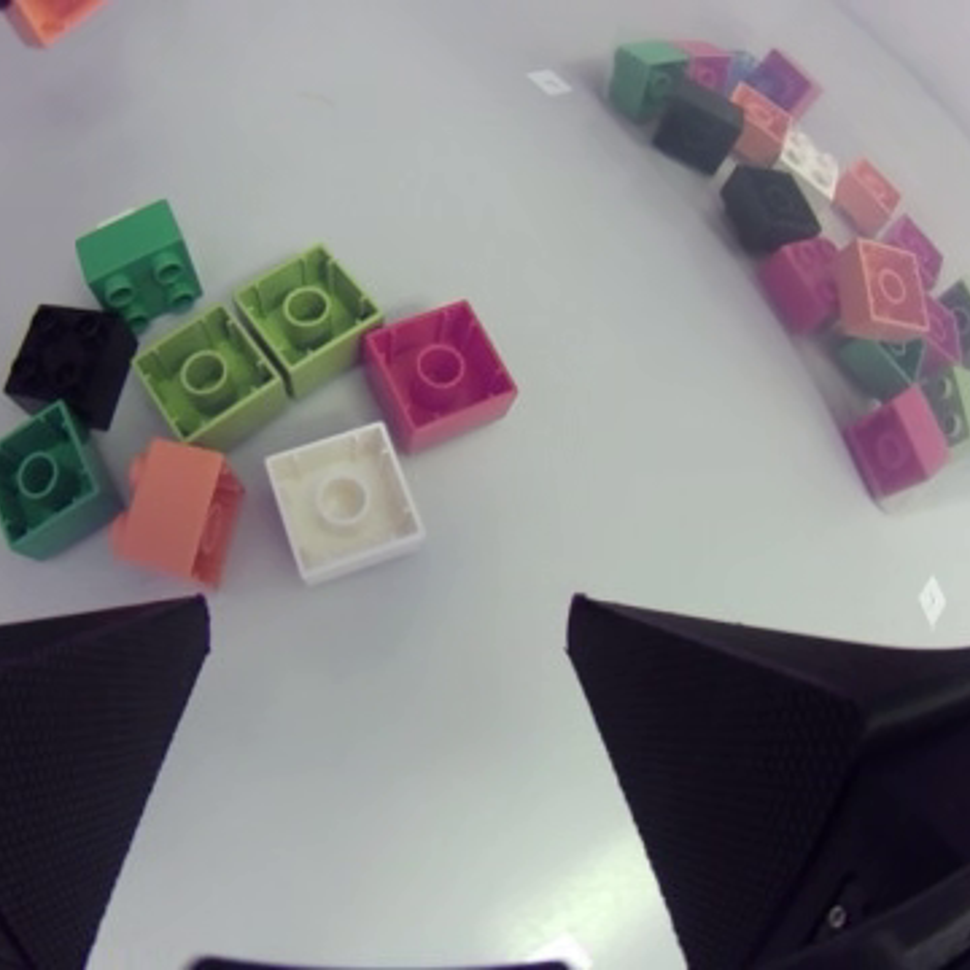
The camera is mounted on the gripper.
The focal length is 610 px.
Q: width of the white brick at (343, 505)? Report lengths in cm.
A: Around 3.2 centimetres.
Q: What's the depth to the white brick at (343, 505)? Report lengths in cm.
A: Around 15.1 centimetres.
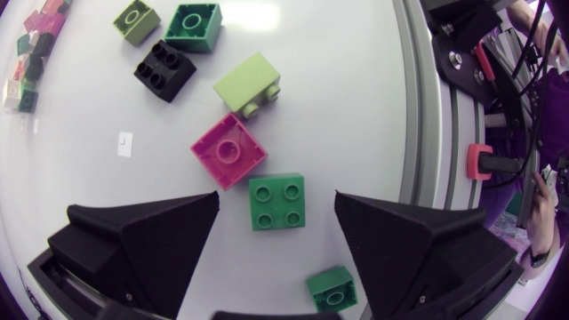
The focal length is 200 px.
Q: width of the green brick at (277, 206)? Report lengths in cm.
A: Around 3.1 centimetres.
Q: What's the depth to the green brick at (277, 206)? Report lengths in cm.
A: Around 11.1 centimetres.
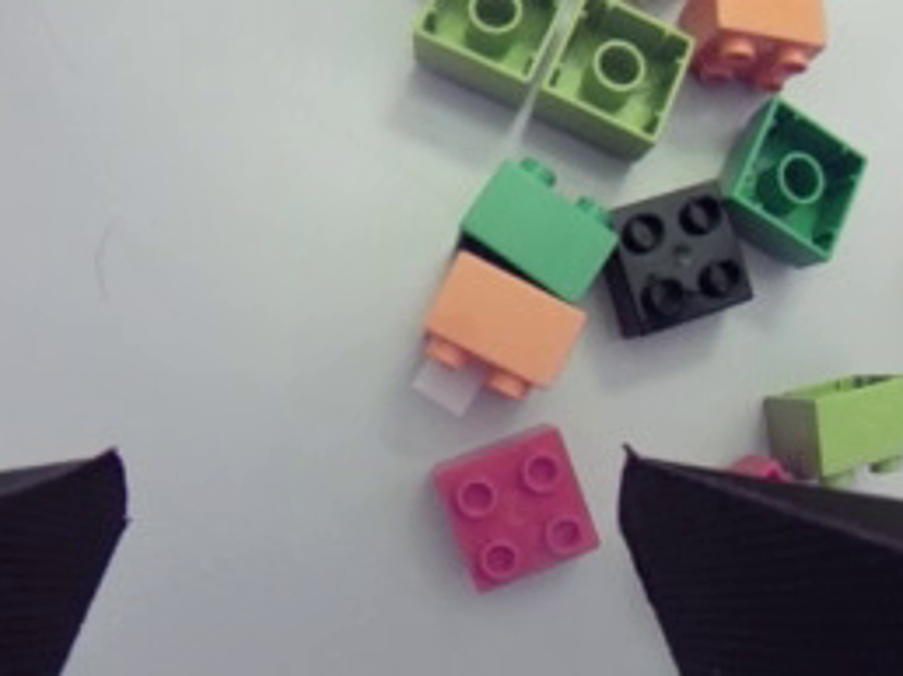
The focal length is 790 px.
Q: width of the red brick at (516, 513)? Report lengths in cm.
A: Around 3.1 centimetres.
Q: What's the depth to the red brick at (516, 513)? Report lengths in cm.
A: Around 17.7 centimetres.
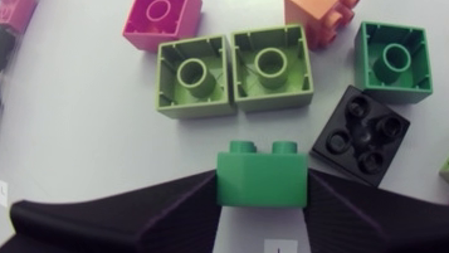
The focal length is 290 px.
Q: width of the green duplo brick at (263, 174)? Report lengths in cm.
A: Around 1.9 centimetres.
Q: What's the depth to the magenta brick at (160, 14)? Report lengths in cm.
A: Around 13.7 centimetres.
